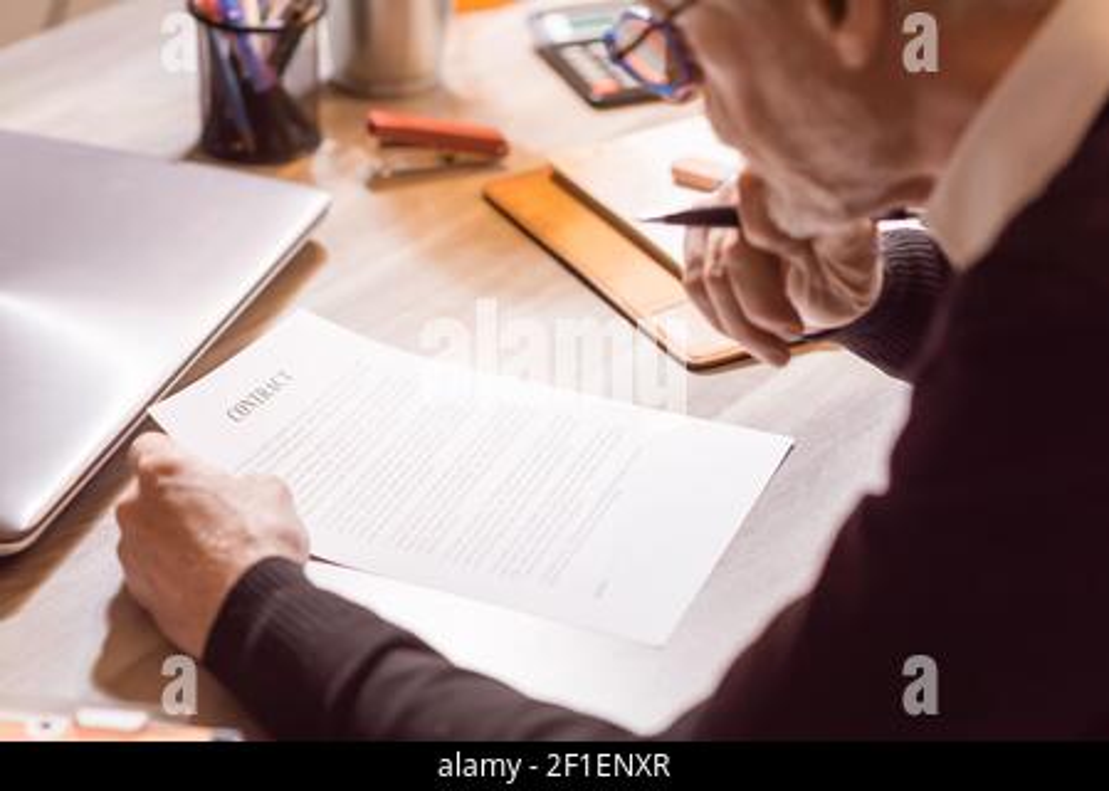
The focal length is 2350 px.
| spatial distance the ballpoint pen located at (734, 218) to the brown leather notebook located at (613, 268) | 205 mm. |
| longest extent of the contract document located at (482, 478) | 293 mm. |
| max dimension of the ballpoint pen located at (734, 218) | 139 mm. |
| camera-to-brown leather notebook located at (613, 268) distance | 1367 mm. |
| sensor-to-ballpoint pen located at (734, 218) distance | 1171 mm. |
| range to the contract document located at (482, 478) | 1170 mm. |
